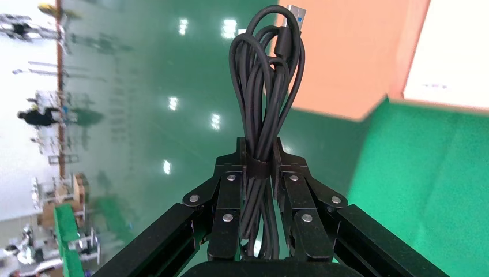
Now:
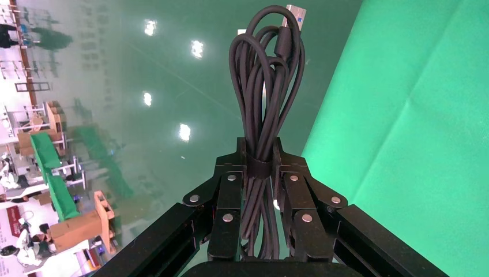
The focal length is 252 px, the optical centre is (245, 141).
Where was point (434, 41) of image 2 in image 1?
[432, 174]
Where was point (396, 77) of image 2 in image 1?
[404, 199]
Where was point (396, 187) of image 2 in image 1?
out of view
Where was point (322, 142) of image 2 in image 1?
hidden
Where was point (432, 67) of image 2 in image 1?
[435, 195]
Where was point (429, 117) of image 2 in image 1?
[442, 240]
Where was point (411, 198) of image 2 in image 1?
out of view
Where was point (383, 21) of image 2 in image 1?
[385, 152]
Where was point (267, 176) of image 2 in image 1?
on the gripper
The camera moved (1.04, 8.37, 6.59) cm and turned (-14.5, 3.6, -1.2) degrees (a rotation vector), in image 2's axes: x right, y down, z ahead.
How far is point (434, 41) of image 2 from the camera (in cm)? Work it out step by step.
In image 1: (432, 174)
Lens distortion: small
Corrected for the turn = (432, 174) rotated by (14.5, -3.6, 1.2) degrees = (408, 113)
Parallax in y = 113 - 41 = 72 px
Pixels from centre = 113 - 141 = -28 px
Depth = (focal length * move down - pixels from centre * move ahead) / parallax = (252 * 8.37 - (-28) * 6.59) / 72 = (2109.24 - (-184.52)) / 72 = 2293.76 / 72 = 31.9 cm
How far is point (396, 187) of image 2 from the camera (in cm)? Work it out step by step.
In image 1: out of view, so can't triangulate
Estimated depth: about 38.3 cm
